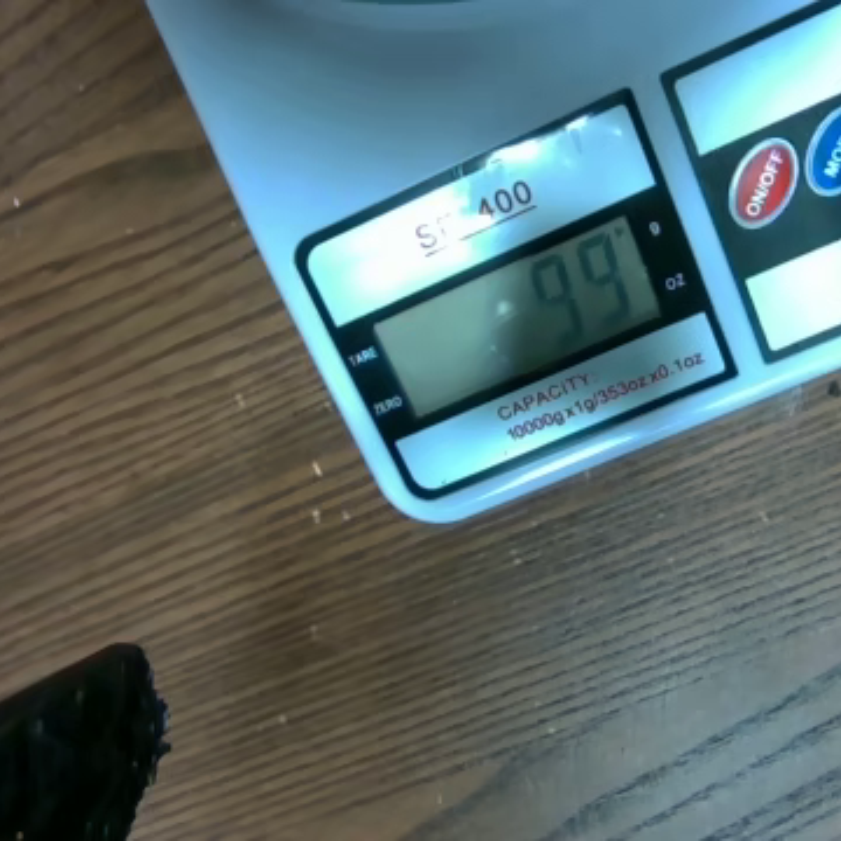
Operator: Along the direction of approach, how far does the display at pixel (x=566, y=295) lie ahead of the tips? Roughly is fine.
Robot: approx. 7 centimeters
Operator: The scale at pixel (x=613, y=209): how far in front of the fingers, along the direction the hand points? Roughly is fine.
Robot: approx. 7 centimeters
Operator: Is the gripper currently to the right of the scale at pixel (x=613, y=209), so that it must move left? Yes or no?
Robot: no
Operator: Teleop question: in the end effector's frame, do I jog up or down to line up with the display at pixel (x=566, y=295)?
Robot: up
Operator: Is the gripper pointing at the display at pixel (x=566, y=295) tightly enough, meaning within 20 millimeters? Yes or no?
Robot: no
